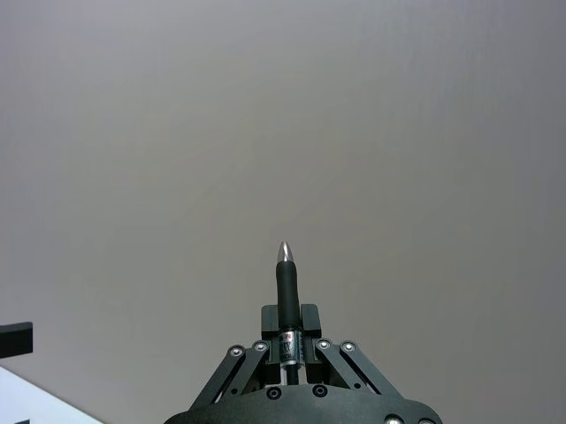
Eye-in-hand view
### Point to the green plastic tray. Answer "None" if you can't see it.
None

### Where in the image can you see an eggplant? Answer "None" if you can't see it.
None

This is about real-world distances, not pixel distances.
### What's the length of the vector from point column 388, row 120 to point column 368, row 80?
3.7 cm

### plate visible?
no

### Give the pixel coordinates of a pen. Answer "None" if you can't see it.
column 285, row 292

